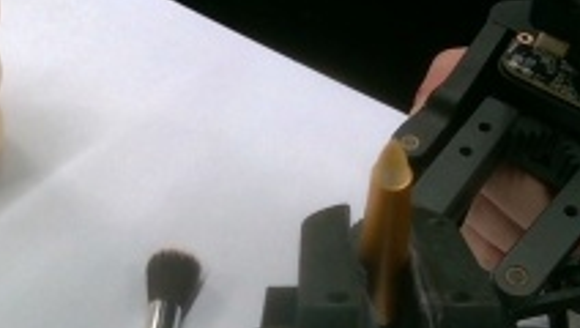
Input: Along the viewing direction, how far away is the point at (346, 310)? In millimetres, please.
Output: Close to 77 mm.
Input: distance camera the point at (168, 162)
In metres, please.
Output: 0.356 m from the camera.
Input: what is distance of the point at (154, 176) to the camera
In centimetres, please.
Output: It's 34.2 cm away.
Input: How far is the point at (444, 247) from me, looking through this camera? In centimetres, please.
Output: Estimated at 8.9 cm.
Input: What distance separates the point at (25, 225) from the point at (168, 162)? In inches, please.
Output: 3.6 in or so.
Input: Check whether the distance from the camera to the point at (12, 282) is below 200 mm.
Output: no
